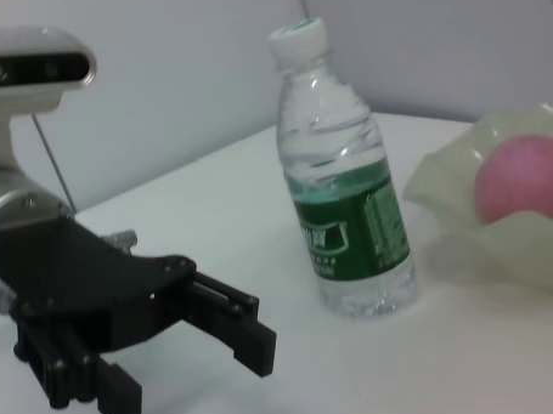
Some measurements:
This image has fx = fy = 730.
The length of the bottle is about 17.4cm.
Width-wise, the bottle comes in at 5.6cm.
The distance from the plate at (456, 176) to the bottle at (340, 188) is 12.6cm.
